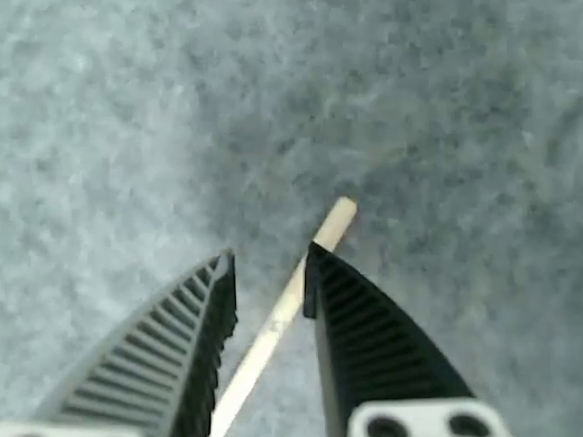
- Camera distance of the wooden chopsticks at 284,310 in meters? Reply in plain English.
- The depth is 0.134 meters.
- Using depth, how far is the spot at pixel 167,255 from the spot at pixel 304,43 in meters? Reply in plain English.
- My estimate is 0.065 meters.
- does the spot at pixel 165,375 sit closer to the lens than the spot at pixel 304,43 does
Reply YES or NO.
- YES
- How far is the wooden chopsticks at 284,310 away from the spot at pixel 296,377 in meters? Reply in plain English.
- 0.020 meters or so.
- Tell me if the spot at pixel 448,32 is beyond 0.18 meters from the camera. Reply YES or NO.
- NO
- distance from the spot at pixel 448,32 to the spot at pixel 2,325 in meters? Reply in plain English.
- approx 0.142 meters
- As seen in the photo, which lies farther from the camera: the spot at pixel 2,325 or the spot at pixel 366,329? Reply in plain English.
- My answer is the spot at pixel 2,325.
